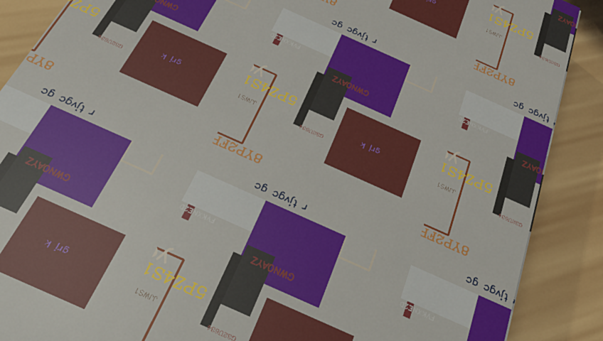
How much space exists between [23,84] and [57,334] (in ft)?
0.236

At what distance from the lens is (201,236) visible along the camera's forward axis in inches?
7.15

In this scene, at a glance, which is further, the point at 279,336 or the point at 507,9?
the point at 507,9

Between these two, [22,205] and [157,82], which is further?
[157,82]

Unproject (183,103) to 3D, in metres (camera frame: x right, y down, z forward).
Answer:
(-0.035, -0.020, 0.198)

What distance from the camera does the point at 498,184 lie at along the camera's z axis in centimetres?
20.8

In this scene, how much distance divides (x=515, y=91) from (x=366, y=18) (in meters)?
0.056

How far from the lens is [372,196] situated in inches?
7.77

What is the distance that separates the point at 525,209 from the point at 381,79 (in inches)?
2.39

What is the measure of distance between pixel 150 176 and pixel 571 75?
0.559 ft

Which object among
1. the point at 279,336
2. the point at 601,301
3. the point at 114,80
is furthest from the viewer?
the point at 601,301

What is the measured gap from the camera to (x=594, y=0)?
28.4cm

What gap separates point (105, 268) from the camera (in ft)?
0.566

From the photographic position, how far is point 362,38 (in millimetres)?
222

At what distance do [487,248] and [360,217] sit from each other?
0.039m

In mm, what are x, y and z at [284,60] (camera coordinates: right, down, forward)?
(-5, -35, 212)

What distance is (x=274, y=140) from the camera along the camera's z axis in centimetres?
19.9

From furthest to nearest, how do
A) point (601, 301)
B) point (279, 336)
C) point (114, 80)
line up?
point (601, 301) > point (114, 80) > point (279, 336)

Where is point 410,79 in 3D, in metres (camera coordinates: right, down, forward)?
(0.036, -0.030, 0.219)

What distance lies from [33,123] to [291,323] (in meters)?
0.089

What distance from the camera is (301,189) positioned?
194 millimetres

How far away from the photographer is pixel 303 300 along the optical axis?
18.0cm
